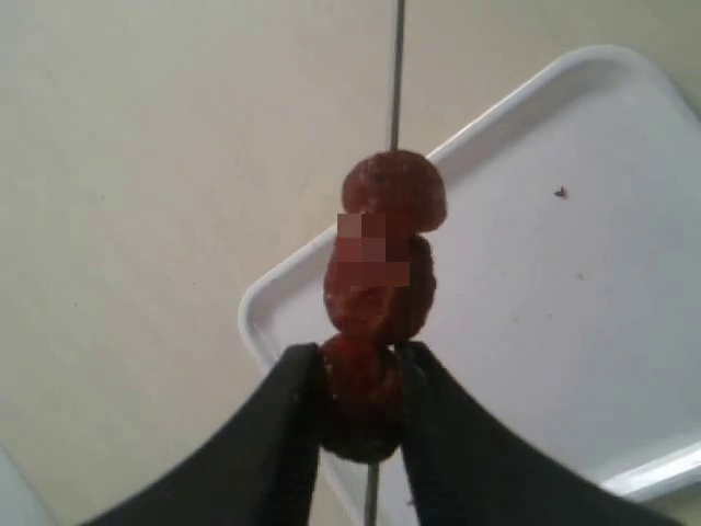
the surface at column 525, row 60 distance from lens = 25.8 centimetres
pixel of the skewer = column 397, row 65
